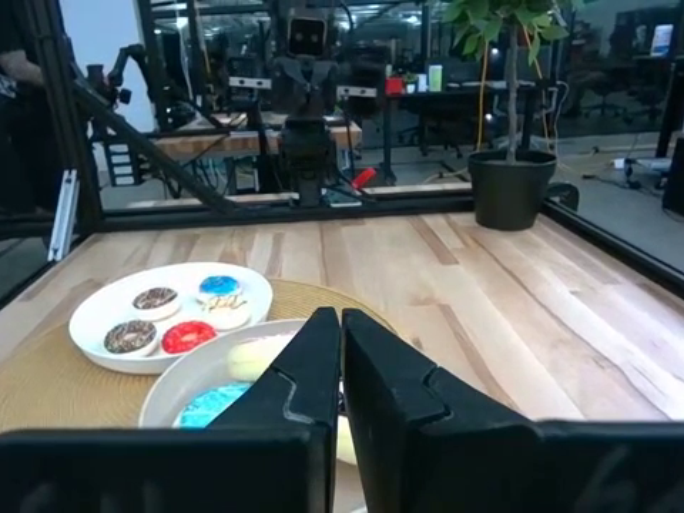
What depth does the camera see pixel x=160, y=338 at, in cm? About 41.1 cm
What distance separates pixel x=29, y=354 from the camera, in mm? About 400 mm
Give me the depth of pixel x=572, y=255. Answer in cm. About 59.5 cm
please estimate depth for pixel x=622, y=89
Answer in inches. About 169.2 in
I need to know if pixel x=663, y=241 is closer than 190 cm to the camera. No
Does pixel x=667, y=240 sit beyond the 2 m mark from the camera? Yes
